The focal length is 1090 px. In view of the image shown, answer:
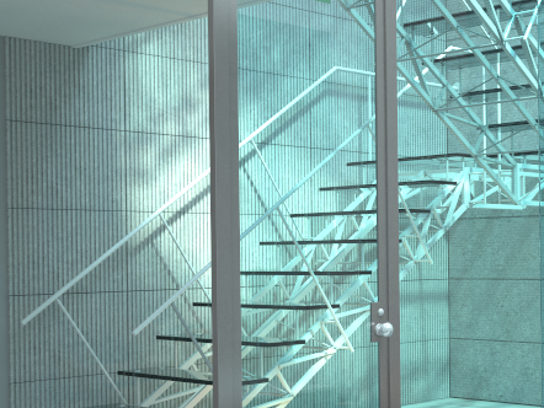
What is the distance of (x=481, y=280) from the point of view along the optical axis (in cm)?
432

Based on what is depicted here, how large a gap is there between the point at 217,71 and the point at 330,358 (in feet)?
3.44

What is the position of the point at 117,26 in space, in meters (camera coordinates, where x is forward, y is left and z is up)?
(4.94, 0.68, 0.78)

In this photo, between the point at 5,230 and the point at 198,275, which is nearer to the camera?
the point at 198,275

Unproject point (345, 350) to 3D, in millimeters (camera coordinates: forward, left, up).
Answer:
(3768, -254, -512)

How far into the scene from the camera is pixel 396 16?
402cm

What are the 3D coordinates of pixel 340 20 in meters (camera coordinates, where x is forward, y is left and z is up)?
(3.82, -0.24, 0.64)

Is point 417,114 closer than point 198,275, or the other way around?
point 417,114

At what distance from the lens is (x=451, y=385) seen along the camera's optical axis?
416cm

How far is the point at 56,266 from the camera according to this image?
17.3ft

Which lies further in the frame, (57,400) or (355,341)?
(57,400)

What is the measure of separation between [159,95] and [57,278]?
1.11 metres

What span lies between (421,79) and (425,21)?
22 centimetres

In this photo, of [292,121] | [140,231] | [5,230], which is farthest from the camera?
[140,231]

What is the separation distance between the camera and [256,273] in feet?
11.5

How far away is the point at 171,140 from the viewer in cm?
578

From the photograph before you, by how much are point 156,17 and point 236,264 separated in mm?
1691

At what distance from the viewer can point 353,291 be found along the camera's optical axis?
381 cm

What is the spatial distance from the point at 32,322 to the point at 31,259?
0.29 meters

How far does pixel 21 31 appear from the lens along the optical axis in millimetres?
5059

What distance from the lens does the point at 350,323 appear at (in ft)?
12.4

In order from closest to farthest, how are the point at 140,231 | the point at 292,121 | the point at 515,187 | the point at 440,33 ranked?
the point at 292,121
the point at 440,33
the point at 515,187
the point at 140,231

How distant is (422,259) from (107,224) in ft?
6.51
